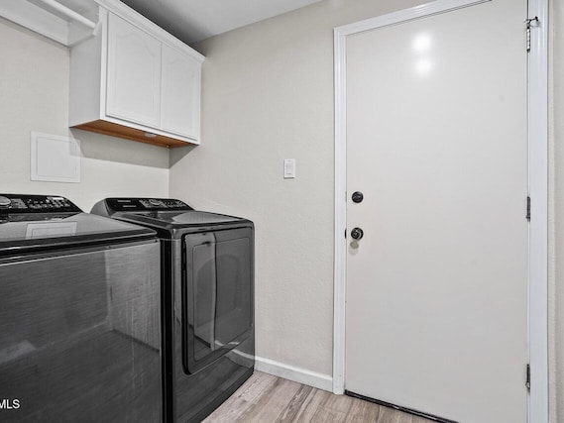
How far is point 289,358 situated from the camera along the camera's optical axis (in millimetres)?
2014

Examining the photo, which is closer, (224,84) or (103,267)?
(103,267)

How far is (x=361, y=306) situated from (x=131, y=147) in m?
1.88

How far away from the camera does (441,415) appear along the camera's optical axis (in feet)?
5.40

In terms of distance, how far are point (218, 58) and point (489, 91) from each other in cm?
173

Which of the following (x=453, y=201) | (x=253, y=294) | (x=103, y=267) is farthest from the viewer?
(x=253, y=294)

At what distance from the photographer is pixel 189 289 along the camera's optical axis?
1.55 metres

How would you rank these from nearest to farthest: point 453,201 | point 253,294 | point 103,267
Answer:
1. point 103,267
2. point 453,201
3. point 253,294

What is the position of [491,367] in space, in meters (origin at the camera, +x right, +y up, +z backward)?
(1.01, -0.75, -1.55)

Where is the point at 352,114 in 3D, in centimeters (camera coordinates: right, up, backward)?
(41, 57, -184)

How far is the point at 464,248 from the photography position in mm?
1600

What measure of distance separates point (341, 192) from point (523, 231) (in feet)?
2.88

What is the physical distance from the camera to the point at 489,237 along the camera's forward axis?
156 cm

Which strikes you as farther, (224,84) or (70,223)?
(224,84)

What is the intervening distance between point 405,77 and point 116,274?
1.72m

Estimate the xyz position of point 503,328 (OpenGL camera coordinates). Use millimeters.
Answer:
(1051, -558, -1530)

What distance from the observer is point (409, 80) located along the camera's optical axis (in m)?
1.70

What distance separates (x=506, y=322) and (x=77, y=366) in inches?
72.3

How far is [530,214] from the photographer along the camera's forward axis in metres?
1.48

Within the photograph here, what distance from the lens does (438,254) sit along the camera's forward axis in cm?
165

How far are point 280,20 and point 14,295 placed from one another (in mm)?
2056

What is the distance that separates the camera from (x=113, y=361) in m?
1.17
